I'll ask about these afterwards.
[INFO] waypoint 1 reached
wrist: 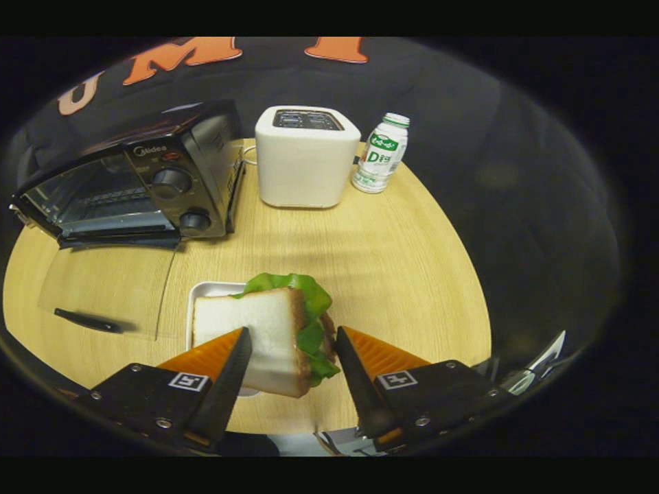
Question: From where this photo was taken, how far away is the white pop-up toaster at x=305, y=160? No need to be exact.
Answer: 249 millimetres

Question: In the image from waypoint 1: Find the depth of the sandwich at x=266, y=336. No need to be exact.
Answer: 134 millimetres

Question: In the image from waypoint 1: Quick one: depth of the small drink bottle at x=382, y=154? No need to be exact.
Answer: 316 millimetres

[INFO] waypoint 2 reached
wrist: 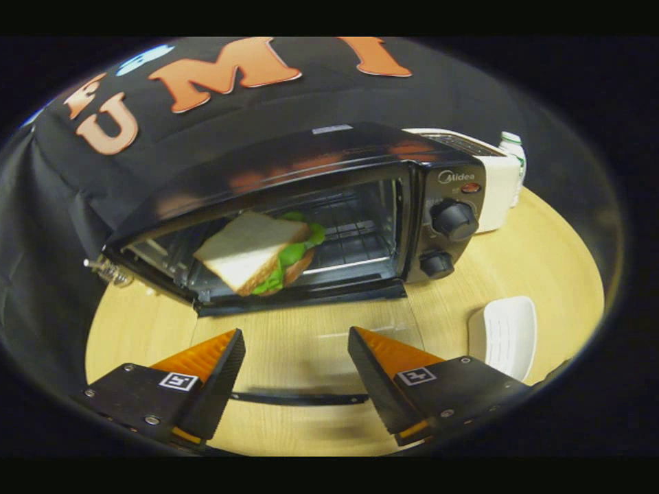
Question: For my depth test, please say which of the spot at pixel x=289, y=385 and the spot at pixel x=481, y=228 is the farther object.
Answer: The spot at pixel x=481, y=228

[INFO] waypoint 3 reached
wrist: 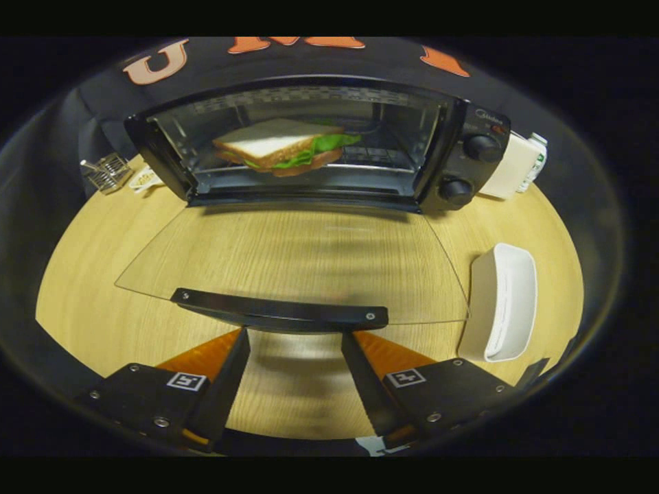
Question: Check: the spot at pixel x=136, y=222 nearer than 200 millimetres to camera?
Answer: Nope

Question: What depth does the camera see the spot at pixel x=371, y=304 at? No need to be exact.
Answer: 221 millimetres

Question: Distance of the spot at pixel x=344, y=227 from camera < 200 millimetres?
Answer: Nope

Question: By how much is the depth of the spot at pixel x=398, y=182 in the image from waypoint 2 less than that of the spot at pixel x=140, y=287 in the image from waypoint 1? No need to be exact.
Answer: 67 millimetres

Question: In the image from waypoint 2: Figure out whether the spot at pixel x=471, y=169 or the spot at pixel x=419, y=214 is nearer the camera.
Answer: The spot at pixel x=471, y=169

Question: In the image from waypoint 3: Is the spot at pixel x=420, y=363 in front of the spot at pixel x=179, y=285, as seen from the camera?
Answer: Yep

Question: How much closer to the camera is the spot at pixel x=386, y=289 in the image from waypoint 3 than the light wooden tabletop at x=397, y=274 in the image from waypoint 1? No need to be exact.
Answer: 68 millimetres

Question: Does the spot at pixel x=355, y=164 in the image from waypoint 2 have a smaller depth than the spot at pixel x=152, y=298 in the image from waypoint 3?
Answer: Yep

